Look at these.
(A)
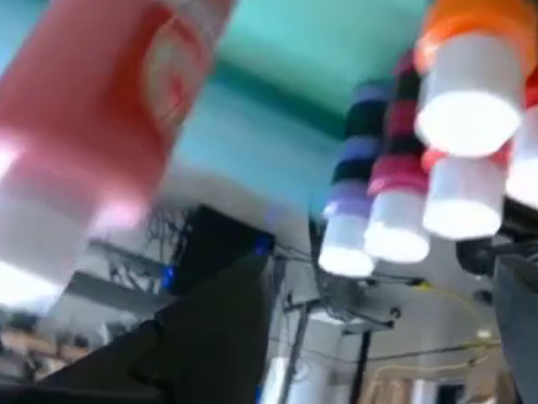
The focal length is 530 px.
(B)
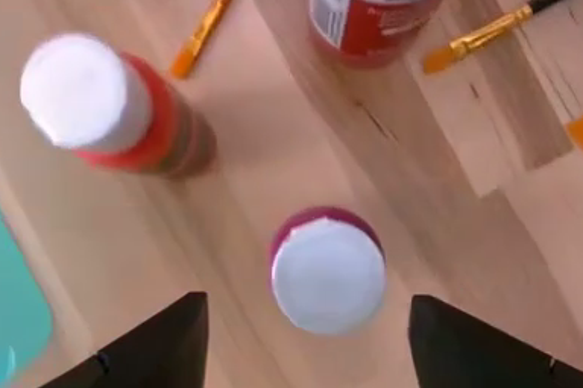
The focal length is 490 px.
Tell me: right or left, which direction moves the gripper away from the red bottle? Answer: right
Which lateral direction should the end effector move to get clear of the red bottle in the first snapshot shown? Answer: right
